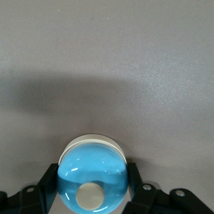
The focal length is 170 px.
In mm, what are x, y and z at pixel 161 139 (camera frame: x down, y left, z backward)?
(28, -48, -151)

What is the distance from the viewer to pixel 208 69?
0.474 ft

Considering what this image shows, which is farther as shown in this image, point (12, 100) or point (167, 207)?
point (12, 100)

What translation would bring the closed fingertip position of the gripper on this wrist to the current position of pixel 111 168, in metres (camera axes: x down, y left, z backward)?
(-0.016, -0.017, 0.039)

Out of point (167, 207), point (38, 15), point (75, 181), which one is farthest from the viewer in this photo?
point (38, 15)

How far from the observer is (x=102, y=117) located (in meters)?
0.15

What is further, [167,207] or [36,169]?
[36,169]

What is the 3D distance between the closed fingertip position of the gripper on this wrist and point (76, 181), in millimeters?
44

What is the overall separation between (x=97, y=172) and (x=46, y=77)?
88 millimetres

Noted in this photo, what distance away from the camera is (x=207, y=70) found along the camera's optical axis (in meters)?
0.14

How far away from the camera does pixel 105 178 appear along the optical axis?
0.12 meters

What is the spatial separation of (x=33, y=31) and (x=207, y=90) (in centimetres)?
15.4

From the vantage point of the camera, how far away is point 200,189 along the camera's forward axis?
0.511 ft

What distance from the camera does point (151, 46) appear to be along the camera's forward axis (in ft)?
0.47

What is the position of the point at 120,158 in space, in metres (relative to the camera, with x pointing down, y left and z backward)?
(0.040, -0.010, -0.133)

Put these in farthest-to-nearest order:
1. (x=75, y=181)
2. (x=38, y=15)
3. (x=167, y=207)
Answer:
(x=38, y=15) > (x=75, y=181) > (x=167, y=207)

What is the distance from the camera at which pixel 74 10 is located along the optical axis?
141 millimetres

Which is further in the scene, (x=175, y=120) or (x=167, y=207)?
(x=175, y=120)

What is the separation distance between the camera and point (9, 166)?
15.5 centimetres

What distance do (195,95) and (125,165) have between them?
84mm

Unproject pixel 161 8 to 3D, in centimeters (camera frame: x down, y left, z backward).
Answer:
(-8.0, -4.4, -14.0)

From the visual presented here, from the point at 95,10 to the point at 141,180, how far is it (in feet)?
0.45

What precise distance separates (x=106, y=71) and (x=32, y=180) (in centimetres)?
12.0

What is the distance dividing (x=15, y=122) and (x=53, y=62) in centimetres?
6.3

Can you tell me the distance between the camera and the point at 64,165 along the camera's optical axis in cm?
12.6

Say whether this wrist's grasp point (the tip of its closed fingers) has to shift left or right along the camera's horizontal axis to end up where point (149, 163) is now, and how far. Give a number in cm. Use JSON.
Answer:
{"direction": "right", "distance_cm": 5.2}
